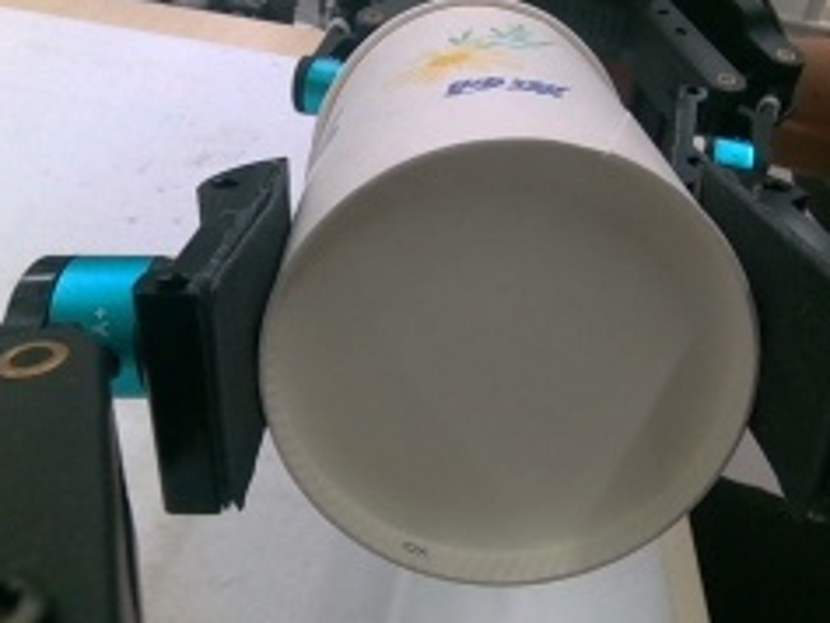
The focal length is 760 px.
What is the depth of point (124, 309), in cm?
8.1
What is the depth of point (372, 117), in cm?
9.4
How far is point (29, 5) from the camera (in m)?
0.581
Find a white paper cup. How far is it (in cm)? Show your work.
Pixel: (509, 362)
Edge pixels: (280, 452), (671, 173)
Apparent span = √((671 − 280)² + (452 − 173)²) = 480 px
Real span ≈ 5.2 cm
Depth = focal length × real span ÷ apparent span = 760 × 5.2 ÷ 480 = 8.2 cm
